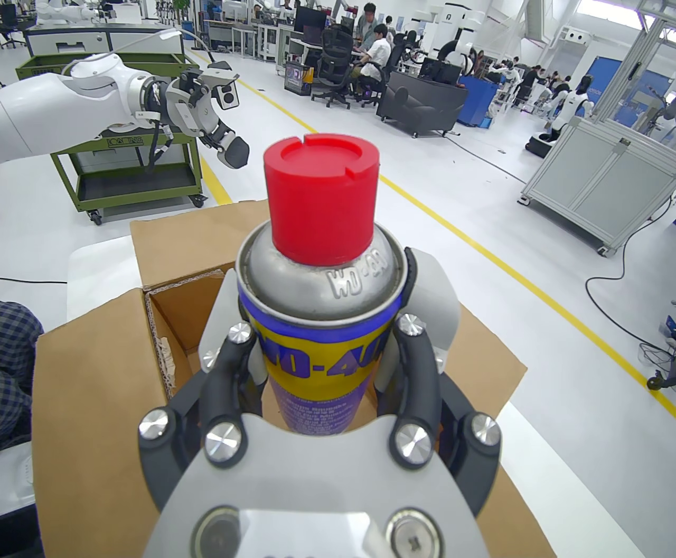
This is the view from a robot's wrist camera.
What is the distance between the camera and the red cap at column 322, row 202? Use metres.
0.063
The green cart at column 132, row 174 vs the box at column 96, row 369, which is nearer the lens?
box
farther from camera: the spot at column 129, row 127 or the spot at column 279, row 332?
spot at column 129, row 127
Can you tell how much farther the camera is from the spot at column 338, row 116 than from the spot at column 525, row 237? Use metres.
1.447
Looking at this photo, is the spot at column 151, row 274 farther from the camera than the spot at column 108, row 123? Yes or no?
No
